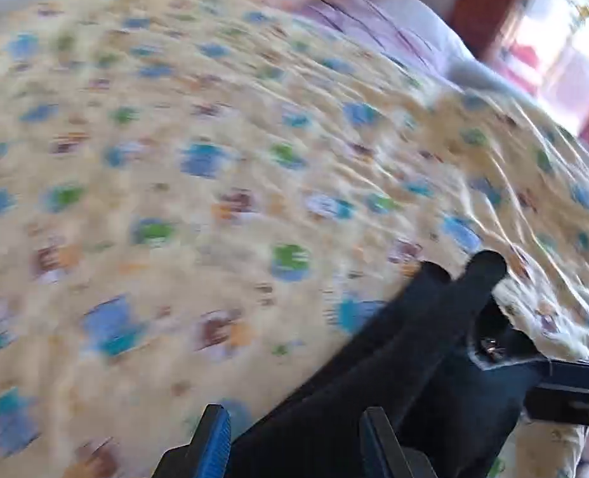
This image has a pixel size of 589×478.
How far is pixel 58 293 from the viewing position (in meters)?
0.186

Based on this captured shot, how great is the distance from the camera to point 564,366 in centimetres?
19.7

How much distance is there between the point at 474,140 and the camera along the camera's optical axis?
0.345 meters

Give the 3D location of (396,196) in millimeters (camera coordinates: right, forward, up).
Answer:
(76, 287, 33)

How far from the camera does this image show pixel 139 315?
0.189 m

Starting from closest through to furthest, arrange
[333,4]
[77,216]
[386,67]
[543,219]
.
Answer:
[77,216] < [543,219] < [386,67] < [333,4]

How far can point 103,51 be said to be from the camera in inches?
13.64

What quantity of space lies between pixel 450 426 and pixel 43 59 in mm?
474

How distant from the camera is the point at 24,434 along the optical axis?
138 millimetres

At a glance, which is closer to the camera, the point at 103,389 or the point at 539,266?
the point at 103,389

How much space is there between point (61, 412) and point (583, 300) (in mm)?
380

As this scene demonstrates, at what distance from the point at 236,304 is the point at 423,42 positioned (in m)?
1.043

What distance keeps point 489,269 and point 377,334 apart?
0.075 metres

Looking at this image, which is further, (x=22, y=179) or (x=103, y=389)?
(x=22, y=179)

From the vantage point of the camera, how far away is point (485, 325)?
0.640ft

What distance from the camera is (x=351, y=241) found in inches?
9.81

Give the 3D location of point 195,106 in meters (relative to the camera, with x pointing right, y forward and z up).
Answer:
(-0.079, 0.301, 0.111)

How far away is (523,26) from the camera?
147.8cm

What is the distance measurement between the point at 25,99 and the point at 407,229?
0.344 meters

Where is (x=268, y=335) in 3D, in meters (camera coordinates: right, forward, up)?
(-0.013, 0.197, -0.049)

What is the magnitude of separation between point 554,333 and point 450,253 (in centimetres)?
10.0

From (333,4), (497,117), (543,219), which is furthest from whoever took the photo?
(333,4)

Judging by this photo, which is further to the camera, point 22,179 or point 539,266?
point 539,266
